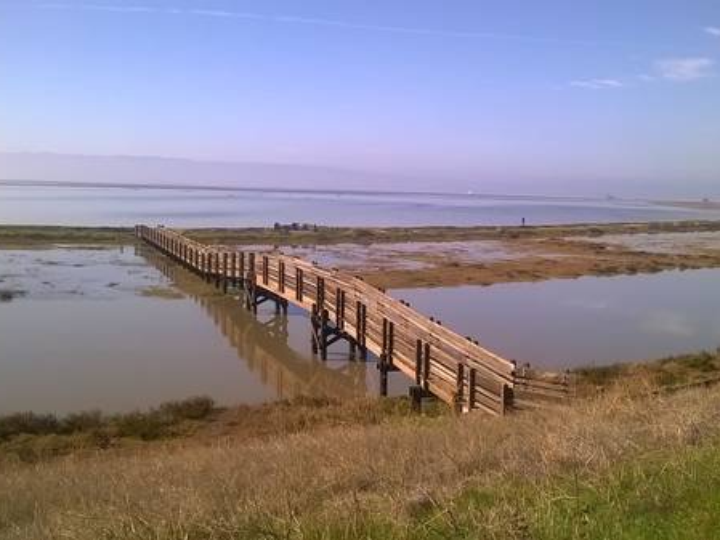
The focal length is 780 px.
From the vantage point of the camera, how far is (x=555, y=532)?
13.6 ft

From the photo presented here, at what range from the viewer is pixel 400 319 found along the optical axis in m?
16.3

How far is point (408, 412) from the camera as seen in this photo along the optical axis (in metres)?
13.9

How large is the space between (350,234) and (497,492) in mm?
55296

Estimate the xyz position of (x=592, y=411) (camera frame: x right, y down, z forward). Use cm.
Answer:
(275, 167, 913)

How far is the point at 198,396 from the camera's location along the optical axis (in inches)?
627

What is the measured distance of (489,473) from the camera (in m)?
5.90

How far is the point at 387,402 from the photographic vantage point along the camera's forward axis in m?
14.7

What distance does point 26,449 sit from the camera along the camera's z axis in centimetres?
1246

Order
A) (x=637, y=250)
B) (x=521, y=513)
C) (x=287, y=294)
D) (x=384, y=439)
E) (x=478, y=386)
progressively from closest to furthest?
(x=521, y=513) → (x=384, y=439) → (x=478, y=386) → (x=287, y=294) → (x=637, y=250)

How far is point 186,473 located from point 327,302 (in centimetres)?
1335

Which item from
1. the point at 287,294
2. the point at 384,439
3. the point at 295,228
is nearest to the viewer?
the point at 384,439

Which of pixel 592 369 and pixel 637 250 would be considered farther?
pixel 637 250

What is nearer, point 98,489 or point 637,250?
point 98,489

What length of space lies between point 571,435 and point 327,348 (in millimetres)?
14986

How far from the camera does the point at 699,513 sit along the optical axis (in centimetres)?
440

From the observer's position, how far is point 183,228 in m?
65.2

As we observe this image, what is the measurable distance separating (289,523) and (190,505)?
0.95 metres

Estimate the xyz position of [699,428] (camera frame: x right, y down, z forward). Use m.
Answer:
(3.09, 1.44, 6.97)

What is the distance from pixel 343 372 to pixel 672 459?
13.5 metres

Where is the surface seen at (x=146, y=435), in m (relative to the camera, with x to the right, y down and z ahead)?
(-3.64, 2.83, 13.43)

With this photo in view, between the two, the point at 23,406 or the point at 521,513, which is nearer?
the point at 521,513

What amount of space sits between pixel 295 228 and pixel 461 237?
1333 centimetres
